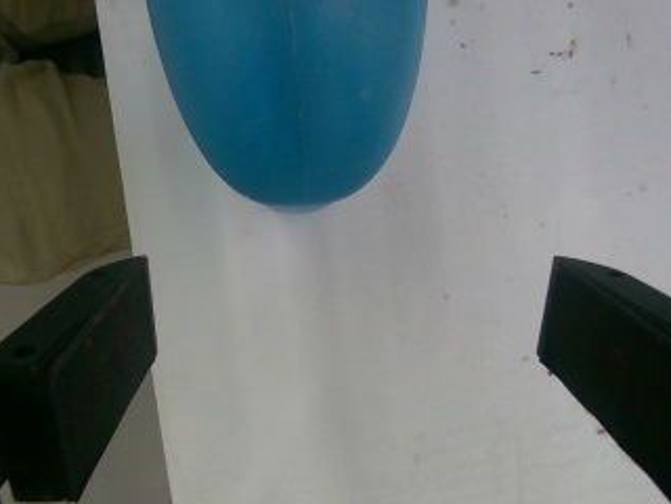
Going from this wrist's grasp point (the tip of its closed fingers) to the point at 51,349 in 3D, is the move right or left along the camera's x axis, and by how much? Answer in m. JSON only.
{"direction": "left", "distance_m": 0.041}

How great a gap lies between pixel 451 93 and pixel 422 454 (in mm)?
194

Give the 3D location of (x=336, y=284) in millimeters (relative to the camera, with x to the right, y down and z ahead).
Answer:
(0, 17, 243)

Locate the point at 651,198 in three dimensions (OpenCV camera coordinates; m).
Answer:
(0.167, -0.029, 0.253)

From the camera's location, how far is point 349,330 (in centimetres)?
24.5

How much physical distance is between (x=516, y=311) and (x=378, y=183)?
10.2cm

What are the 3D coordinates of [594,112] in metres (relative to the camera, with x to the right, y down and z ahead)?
(0.135, -0.073, 0.247)

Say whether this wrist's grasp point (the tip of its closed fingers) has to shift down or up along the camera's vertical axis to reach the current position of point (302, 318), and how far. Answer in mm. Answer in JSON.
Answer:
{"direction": "down", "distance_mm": 29}

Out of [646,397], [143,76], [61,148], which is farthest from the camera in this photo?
[61,148]

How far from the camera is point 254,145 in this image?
8.5 cm

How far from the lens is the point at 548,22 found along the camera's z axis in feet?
0.793

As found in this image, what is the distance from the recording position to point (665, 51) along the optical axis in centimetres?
24.8

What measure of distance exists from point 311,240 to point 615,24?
0.634 feet

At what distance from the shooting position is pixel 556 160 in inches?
9.75

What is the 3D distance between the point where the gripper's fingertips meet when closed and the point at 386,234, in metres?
0.134

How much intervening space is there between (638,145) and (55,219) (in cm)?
39.3

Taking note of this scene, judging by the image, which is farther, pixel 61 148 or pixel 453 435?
pixel 61 148

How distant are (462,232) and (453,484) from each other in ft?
0.457

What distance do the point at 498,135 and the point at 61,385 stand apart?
0.235m

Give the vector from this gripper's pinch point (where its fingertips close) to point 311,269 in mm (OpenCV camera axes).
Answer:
(-14, 3, 129)

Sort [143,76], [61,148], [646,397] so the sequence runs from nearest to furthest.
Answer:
1. [646,397]
2. [143,76]
3. [61,148]

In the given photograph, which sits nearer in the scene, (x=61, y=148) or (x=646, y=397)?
(x=646, y=397)

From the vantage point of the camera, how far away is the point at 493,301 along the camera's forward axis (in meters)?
0.250

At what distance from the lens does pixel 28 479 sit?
6.0 cm

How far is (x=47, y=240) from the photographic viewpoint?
13.76 inches

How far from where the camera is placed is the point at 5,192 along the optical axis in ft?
1.085
